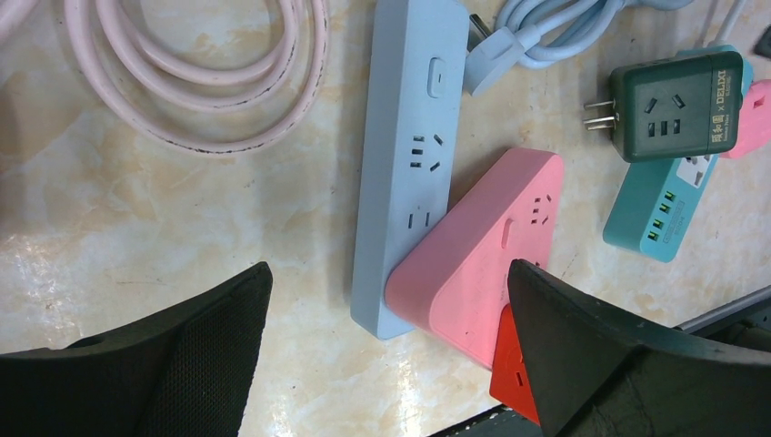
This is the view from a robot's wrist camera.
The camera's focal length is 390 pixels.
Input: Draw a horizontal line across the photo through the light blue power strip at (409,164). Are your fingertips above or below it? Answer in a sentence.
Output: In the photo, the fingertips are below the light blue power strip at (409,164).
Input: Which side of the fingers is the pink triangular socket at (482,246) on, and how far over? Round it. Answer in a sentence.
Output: I need to move sideways to line up with the pink triangular socket at (482,246), and the move is 4 centimetres to the right.
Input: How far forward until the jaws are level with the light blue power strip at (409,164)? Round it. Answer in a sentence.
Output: Along the tool axis, the light blue power strip at (409,164) sits beyond the tool tip by 6 centimetres.
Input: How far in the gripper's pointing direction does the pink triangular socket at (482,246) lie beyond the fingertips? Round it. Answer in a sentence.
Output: Depth-wise, along the approach, the pink triangular socket at (482,246) lies in front of the fingers by 3 centimetres.
